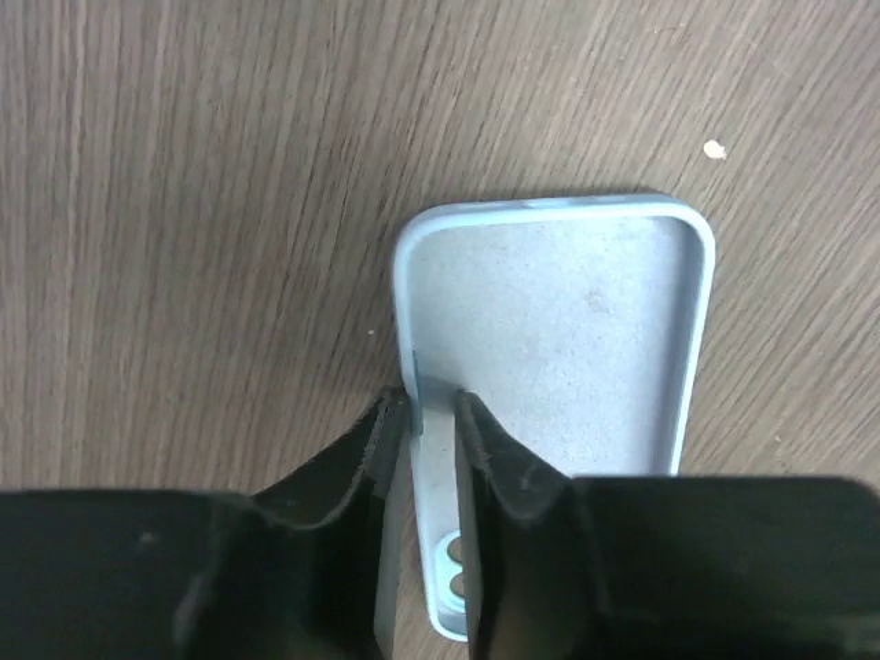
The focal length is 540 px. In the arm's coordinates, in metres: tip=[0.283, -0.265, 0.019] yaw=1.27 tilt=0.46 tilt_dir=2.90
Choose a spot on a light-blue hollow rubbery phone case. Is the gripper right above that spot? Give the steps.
Light-blue hollow rubbery phone case: pixel (578, 316)
Going straight down, the gripper lands at: (429, 393)
Error right in the picture ≈ 0.038 m
Error up in the picture ≈ 0.024 m
Picture right, in the arm's axes = (cos(yaw), sin(yaw)) = (cos(1.27), sin(1.27)) = (0.296, 0.955)
Picture up, in the arm's axes = (-sin(yaw), cos(yaw)) = (-0.955, 0.296)
Move = error right × picture right + error up × picture up = 0.038 × (0.296, 0.955) + 0.024 × (-0.955, 0.296) = (-0.012, 0.043) m
Target = tip + move = (0.283, -0.265) + (-0.012, 0.043) = (0.271, -0.222) m
Distance to move = √((-0.012)² + 0.043²) = 0.045 m
Lined up (within 0.02 m)? 0.045 ≥ 0.02, so no
